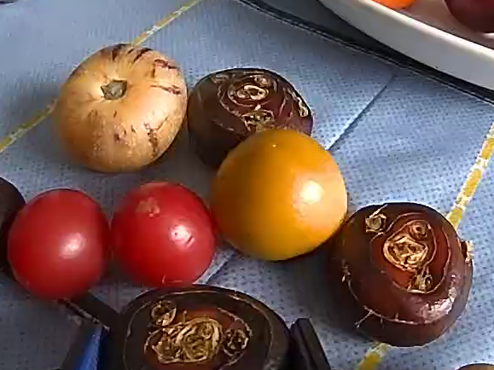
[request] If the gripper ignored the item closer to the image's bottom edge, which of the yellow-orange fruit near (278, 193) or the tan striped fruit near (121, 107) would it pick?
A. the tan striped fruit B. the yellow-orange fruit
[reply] A.
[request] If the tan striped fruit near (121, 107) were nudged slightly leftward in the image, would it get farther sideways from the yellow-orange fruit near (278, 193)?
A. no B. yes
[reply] B.
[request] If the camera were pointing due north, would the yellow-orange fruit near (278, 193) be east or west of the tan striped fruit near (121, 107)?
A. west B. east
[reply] B.
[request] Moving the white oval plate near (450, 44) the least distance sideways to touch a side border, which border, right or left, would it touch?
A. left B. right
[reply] B.
